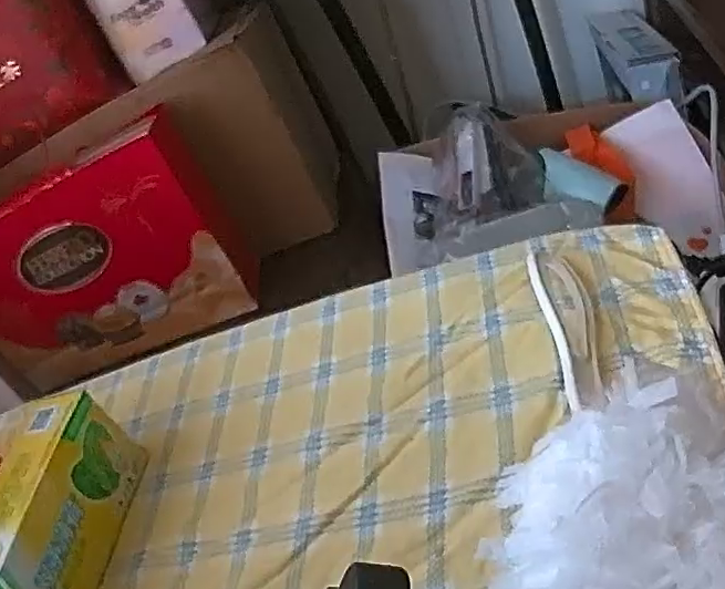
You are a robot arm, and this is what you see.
Of pixel [269, 114] and pixel [689, 436], the lower depth value goes to pixel [689, 436].
From the viewpoint of this photo, pixel [604, 114] is 74.9 centimeters away.
The camera's distance to pixel [37, 275] is greater than its distance to pixel [413, 517] by 44.4 centimeters.
Pixel [390, 442] and pixel [269, 114] sit about 52.0 centimeters from each other.
